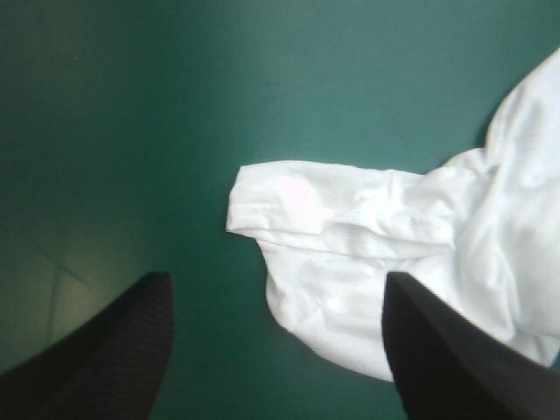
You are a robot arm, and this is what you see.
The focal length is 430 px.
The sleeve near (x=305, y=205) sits twenty-one centimetres from the gripper's fingertips.
